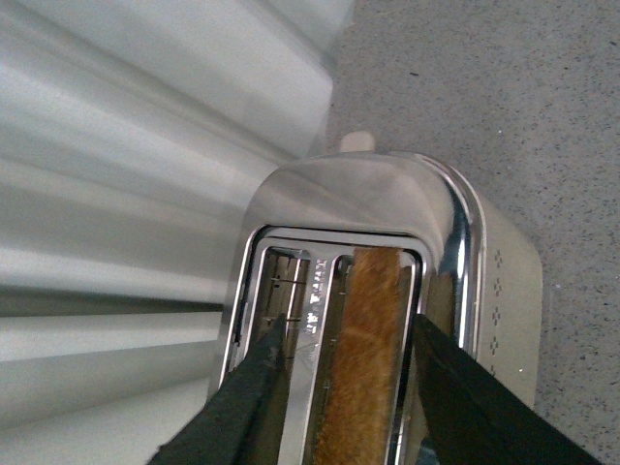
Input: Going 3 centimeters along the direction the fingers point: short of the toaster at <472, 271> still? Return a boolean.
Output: true
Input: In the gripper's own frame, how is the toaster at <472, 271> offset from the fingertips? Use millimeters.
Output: Move the gripper 61 millimeters to the right, 26 millimeters down and 60 millimeters forward.
